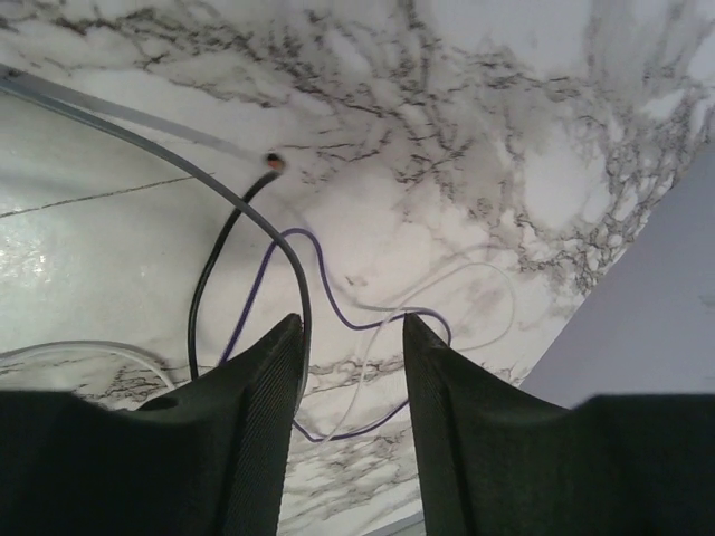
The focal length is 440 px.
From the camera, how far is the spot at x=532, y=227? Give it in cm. 24.7 cm
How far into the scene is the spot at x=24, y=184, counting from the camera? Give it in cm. 10.6 cm
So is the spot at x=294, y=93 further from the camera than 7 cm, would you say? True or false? true
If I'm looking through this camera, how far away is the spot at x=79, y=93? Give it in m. 0.101 m
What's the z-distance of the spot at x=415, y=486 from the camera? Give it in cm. 39.5 cm
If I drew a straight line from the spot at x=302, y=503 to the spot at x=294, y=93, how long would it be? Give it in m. 0.263 m
